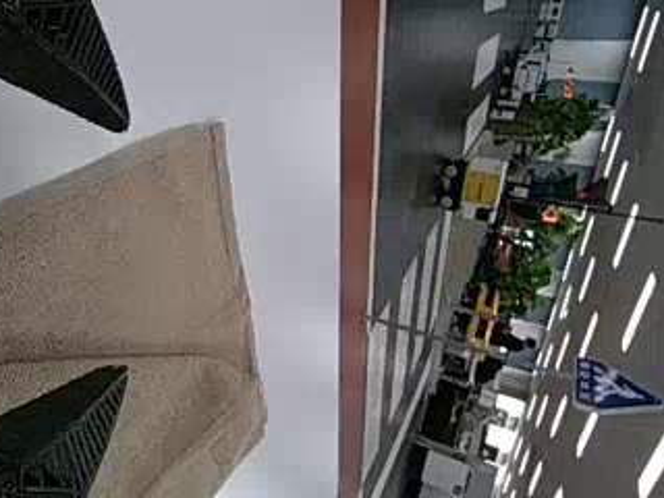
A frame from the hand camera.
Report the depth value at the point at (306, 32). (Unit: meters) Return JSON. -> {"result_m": 0.424}
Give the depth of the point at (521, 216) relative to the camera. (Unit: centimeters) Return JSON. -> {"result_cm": 1340.8}
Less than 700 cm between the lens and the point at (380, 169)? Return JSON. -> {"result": true}
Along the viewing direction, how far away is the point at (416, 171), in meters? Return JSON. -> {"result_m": 4.387}
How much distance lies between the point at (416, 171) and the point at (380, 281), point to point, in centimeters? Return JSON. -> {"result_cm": 114.7}
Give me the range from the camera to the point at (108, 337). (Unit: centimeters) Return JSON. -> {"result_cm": 26.6}
